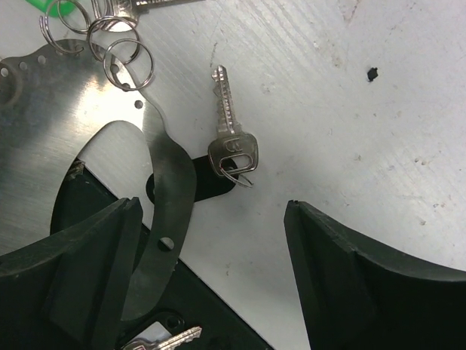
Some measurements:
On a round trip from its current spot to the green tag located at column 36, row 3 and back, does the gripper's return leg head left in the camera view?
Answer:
no
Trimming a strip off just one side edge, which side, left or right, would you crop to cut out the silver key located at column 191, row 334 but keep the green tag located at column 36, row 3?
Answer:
right
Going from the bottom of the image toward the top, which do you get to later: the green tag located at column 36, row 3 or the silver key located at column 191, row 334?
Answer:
the green tag
